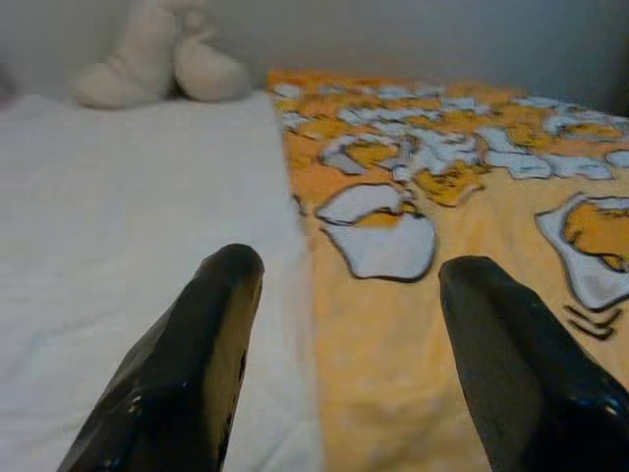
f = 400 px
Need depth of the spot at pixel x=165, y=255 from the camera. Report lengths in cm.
45.2
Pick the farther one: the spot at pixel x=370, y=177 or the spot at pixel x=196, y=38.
spot at pixel x=196, y=38
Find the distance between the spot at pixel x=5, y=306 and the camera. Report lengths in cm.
37.4
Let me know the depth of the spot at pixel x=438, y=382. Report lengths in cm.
29.8
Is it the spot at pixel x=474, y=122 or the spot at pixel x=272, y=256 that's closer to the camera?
spot at pixel x=272, y=256
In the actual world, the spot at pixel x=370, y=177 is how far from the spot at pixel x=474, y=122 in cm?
44.2
